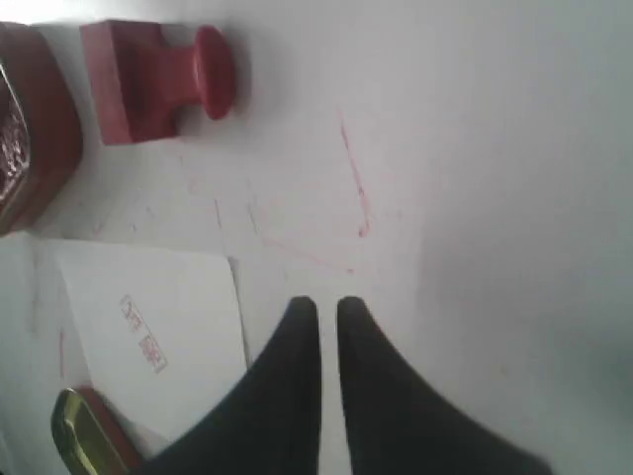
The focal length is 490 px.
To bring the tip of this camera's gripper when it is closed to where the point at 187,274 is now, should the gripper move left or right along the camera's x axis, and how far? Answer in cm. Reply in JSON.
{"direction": "left", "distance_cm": 5.2}

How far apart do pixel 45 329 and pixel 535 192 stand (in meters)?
0.30

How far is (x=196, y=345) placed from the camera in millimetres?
201

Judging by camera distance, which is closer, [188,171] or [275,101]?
[275,101]

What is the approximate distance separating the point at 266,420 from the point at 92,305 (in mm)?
215

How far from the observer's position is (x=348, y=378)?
80mm

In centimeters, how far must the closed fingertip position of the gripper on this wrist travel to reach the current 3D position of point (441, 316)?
3.2

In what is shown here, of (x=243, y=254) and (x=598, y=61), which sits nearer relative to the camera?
(x=598, y=61)

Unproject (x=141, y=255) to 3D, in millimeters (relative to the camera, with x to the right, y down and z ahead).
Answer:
(-76, 18, 215)

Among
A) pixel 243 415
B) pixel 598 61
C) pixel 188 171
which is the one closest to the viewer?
pixel 243 415

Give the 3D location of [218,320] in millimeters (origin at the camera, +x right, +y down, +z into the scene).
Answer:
(-37, 41, 187)

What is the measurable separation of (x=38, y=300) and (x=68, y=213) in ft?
0.28

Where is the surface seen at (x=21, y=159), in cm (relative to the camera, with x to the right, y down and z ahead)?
(-13.9, -2.5, 23.2)

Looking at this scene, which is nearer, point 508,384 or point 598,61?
point 598,61

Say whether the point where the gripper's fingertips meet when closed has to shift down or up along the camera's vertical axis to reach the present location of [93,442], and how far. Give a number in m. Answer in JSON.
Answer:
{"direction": "down", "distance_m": 0.096}

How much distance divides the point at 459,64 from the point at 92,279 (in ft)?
0.69

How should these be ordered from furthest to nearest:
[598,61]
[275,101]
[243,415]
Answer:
[275,101], [598,61], [243,415]

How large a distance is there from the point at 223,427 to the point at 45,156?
0.20m

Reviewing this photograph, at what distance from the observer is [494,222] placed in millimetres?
112

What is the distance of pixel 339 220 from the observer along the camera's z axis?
140 millimetres

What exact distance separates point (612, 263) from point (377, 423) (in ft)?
0.20

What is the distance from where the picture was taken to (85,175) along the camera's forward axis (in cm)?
23.3

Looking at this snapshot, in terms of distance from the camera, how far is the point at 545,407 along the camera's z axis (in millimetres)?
113

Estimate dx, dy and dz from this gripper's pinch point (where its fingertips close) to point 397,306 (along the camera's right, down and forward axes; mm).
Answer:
(21, -8, 13)

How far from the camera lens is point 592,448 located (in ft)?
0.35

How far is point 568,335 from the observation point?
10.6 centimetres

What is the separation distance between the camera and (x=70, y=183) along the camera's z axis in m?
0.24
